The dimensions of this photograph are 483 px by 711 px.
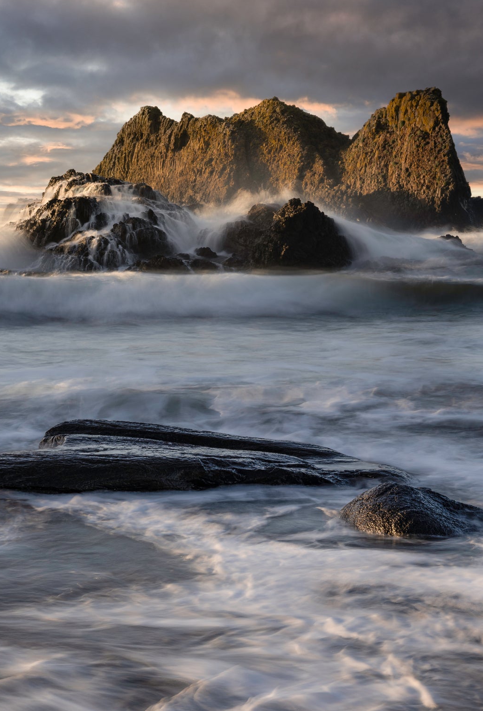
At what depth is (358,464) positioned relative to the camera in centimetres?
495

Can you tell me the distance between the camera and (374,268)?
94.1 feet

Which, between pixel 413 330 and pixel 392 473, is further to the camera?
pixel 413 330

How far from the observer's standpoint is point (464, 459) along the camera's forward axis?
550 cm

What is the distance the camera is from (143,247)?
28083 millimetres

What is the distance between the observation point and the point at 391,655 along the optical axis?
2491mm

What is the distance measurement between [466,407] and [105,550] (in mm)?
4995

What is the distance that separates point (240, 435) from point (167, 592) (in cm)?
278

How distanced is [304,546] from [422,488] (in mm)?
998

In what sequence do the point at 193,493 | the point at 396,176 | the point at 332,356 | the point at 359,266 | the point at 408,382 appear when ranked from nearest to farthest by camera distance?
the point at 193,493, the point at 408,382, the point at 332,356, the point at 359,266, the point at 396,176

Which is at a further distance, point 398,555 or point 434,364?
point 434,364

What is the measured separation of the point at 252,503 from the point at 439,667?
2.01 metres

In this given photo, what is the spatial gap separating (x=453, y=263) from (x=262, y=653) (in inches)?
1348

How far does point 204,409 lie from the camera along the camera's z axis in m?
7.43

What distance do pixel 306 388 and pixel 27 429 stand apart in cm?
360

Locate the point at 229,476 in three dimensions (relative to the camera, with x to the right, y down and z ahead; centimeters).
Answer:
(-9, 87, 457)

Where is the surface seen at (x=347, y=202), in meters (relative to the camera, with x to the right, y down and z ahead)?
(12.63, -18.32, 75.21)

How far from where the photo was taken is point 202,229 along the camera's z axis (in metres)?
31.8

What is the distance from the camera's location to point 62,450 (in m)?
4.79

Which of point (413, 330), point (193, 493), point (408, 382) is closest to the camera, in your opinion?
point (193, 493)

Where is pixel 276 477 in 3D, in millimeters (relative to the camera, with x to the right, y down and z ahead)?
(257, 883, 4604)

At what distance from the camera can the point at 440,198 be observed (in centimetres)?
6851
